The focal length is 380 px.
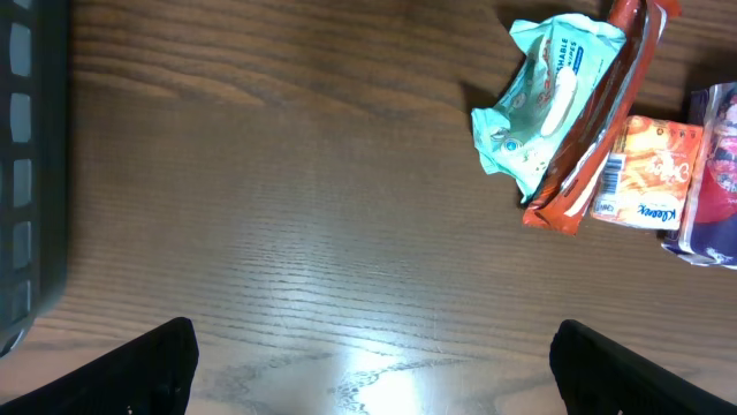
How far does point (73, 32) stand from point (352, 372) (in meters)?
0.317

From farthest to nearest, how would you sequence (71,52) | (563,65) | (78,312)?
(78,312) > (71,52) > (563,65)

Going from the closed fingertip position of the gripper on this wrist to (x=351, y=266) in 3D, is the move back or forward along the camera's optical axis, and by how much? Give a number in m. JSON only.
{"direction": "forward", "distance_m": 0.187}

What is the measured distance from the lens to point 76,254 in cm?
27.3

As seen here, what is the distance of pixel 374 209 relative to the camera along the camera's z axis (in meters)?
0.278

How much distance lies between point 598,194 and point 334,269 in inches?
7.78

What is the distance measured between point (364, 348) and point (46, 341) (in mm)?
241

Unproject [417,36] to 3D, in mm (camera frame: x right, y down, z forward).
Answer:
(32, -122, 263)

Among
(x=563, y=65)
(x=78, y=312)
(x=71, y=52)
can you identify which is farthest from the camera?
(x=78, y=312)

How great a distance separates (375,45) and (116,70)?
18.2 cm

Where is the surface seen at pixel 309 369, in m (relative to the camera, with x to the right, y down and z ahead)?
(-0.049, 0.126, 0.292)

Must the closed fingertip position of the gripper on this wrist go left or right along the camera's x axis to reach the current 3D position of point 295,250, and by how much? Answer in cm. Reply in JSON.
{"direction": "left", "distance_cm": 5.6}

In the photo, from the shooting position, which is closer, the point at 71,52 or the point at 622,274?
the point at 71,52

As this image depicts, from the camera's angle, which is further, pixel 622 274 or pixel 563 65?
pixel 622 274

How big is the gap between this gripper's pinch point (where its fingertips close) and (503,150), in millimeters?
183

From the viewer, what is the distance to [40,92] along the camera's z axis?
23.5 centimetres

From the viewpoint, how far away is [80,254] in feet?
0.897

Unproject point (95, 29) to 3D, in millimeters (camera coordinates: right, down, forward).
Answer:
(-191, -123, 255)

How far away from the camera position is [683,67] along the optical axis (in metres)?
0.274

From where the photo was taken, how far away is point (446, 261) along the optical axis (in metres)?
0.285

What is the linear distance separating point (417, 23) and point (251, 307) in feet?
0.789

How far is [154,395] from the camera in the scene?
0.082 metres

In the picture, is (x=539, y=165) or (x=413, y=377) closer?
(x=539, y=165)

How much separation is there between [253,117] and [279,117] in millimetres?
18

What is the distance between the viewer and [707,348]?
30.3cm

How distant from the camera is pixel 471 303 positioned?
11.43 inches

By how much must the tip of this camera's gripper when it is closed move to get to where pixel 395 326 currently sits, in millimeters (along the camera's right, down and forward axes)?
(19, 58, 195)
